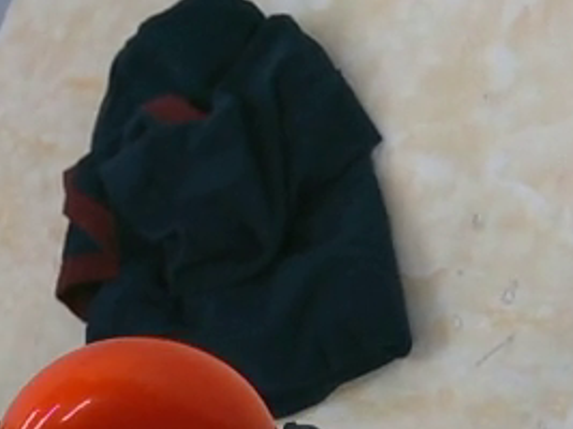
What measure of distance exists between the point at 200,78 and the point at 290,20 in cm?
5.5

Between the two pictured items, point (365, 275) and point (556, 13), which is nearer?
point (365, 275)

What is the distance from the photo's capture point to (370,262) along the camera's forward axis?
14.90 inches

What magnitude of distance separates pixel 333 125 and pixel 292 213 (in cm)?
4.8

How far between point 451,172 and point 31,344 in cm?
29.0

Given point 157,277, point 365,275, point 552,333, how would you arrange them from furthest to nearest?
1. point 157,277
2. point 365,275
3. point 552,333

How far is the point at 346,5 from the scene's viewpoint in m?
0.487

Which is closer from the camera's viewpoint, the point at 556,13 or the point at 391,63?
the point at 556,13

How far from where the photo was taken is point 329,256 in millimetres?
383

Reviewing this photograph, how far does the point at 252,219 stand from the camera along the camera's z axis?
0.399 metres

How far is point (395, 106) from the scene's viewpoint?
17.33 inches

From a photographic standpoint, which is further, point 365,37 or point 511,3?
point 365,37

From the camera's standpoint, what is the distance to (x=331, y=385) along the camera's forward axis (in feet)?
1.263

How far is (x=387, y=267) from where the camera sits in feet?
1.254

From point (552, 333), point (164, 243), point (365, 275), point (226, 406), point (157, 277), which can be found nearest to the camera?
point (226, 406)

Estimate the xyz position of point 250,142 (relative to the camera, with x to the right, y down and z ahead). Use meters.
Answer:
(-0.018, -0.033, 0.406)

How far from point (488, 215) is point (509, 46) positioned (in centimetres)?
8.4

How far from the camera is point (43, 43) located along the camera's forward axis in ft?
2.155

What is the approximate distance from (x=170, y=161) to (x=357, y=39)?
124 mm

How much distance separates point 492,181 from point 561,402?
0.105m

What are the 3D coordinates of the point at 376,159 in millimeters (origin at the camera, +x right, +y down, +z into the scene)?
(43, -26, 433)

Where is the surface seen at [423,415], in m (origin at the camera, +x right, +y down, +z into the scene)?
(0.059, 0.087, 0.365)

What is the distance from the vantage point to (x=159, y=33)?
0.453 m
